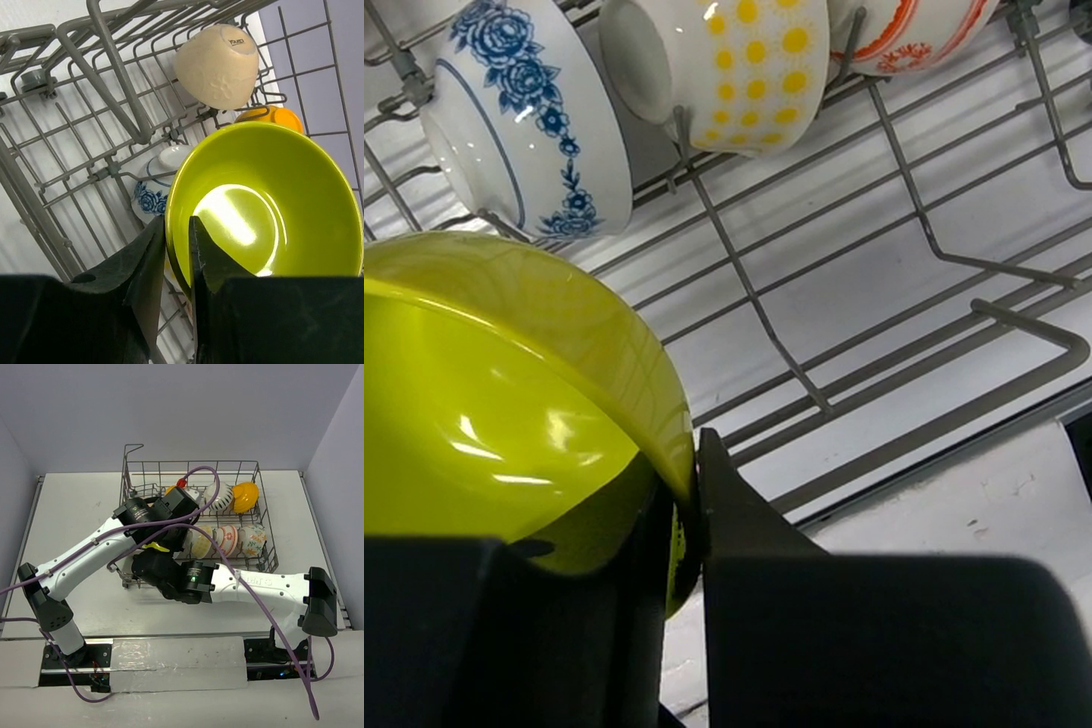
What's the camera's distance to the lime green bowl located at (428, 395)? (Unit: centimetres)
around 16.5 cm

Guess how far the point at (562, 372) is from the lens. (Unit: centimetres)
around 9.5 cm

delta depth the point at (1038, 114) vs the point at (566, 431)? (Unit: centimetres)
around 18.4 cm

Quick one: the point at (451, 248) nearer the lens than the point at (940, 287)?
yes

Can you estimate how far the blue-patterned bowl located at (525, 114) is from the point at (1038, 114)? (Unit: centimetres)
around 29.8 cm

